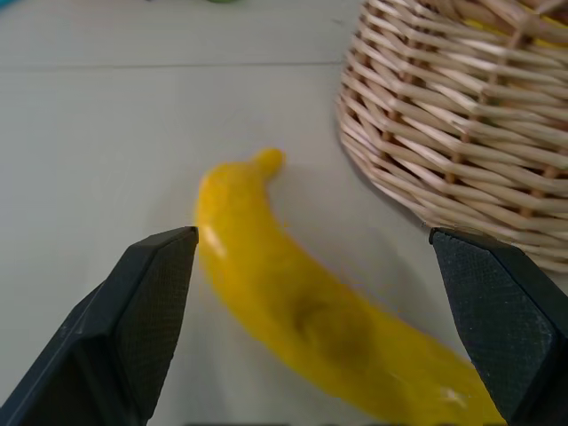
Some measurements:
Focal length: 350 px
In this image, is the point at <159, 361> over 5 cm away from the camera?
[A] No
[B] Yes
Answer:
[B] Yes
